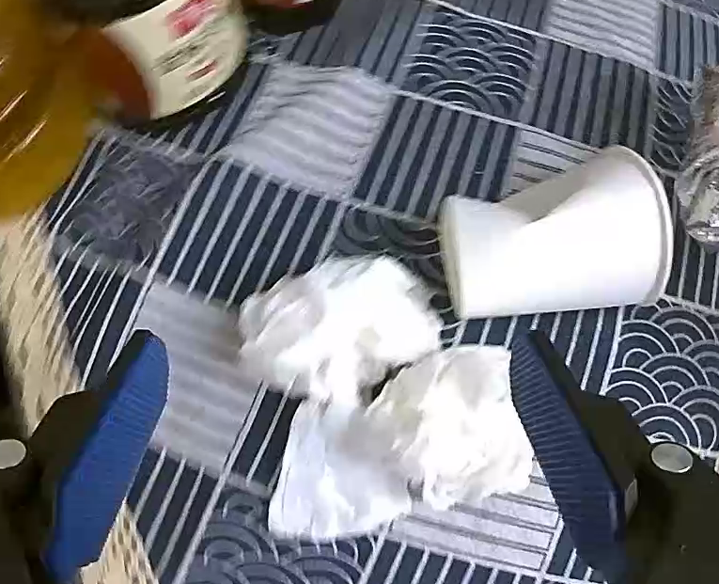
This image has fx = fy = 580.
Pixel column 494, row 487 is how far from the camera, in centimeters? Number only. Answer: 21.7
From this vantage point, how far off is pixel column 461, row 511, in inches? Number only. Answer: 9.7
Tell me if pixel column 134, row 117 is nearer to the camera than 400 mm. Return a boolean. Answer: true
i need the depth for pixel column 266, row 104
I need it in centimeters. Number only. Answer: 31.2
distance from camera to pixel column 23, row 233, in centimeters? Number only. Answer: 28.9
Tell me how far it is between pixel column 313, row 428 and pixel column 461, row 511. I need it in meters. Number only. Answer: 0.076
